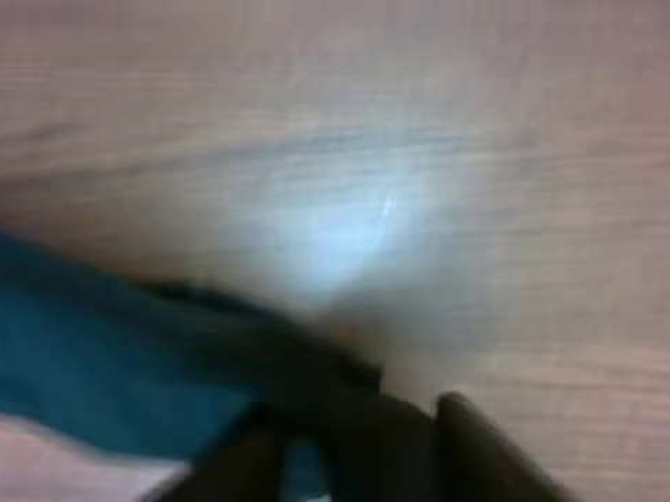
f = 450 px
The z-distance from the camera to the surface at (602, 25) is 250 mm.
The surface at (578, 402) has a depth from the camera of 235 mm.
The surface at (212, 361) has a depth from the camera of 231 mm.
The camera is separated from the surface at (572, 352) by 237 mm.
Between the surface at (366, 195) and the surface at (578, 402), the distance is 160 mm.
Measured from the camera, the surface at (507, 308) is 241 mm away.
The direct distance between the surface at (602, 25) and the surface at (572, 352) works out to 187 mm.
